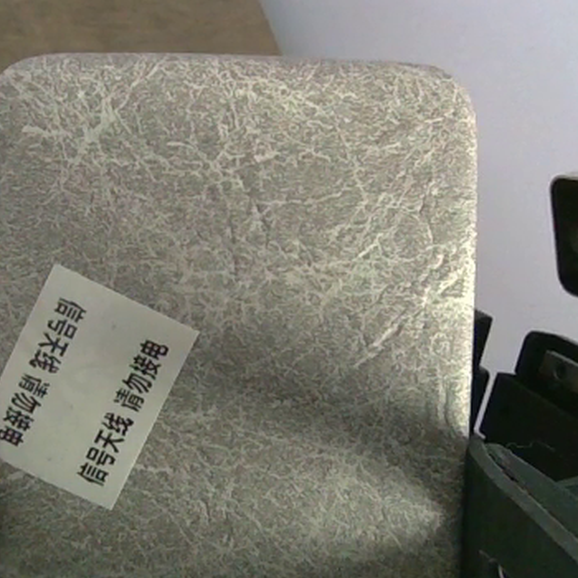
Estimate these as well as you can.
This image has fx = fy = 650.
[request] Looking at the picture, what's the actual width of the white label?
[reply] approx. 20 mm
[request] Roughly how far is the grey textured lid located at (283,203) from the white label located at (96,360) in the actual scene?
[reply] approx. 31 mm
